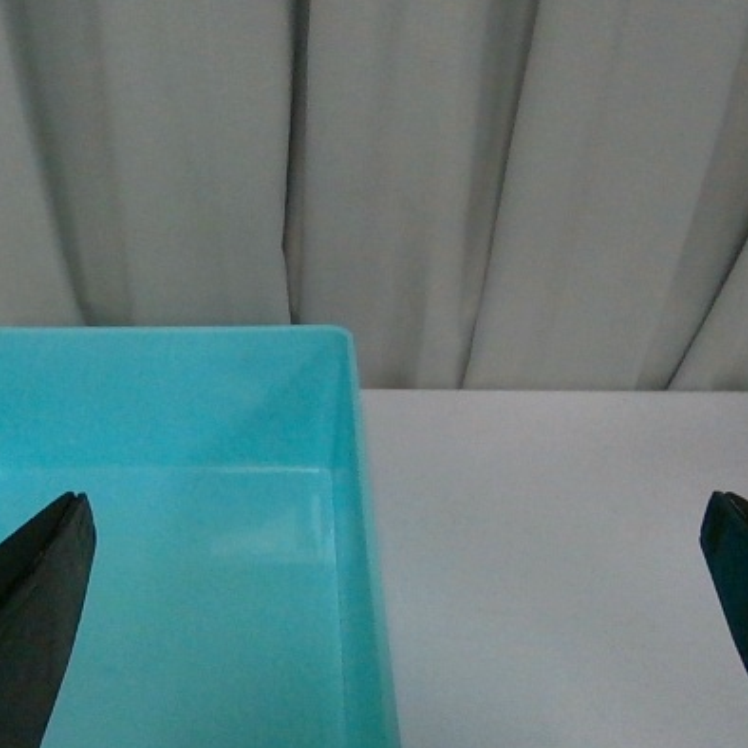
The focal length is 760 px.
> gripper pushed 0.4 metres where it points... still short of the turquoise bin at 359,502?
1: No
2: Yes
1
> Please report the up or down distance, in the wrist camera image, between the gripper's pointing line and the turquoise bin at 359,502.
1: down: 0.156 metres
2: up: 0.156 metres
1
